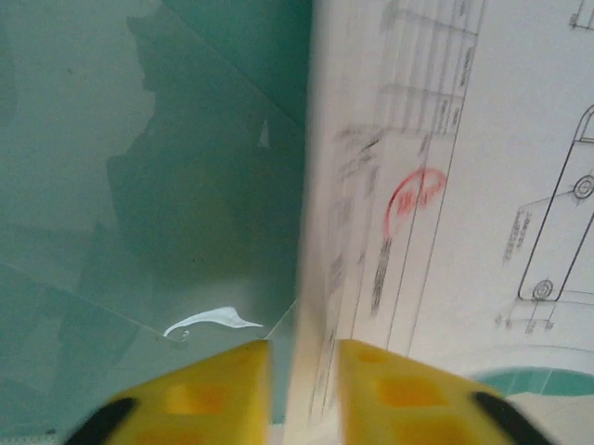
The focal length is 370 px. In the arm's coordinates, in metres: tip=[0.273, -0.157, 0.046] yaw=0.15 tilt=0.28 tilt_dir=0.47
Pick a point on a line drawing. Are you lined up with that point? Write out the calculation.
Line drawing: at (568, 217)
Spot straight below the gripper: (279, 297)
Error right in the image ≈ 0.111 m
Error up in the image ≈ 0.018 m
Image right, in the arm's axes = (cos(yaw), sin(yaw)) = (cos(0.15), sin(0.15)) = (0.989, 0.149)
Image up, in the arm's axes = (-sin(yaw), cos(yaw)) = (-0.149, 0.989)
Move = error right × image right + error up × image up = 0.111 × (0.989, 0.149) + 0.018 × (-0.149, 0.989) = (0.107, 0.034) m
New position = tip + move = (0.273, -0.157) + (0.107, 0.034) = (0.380, -0.123) m
Length of the move = √(0.107² + 0.034²) = 0.112 m
Lined up (within 0.02 m)? 0.112 ≥ 0.02, so no
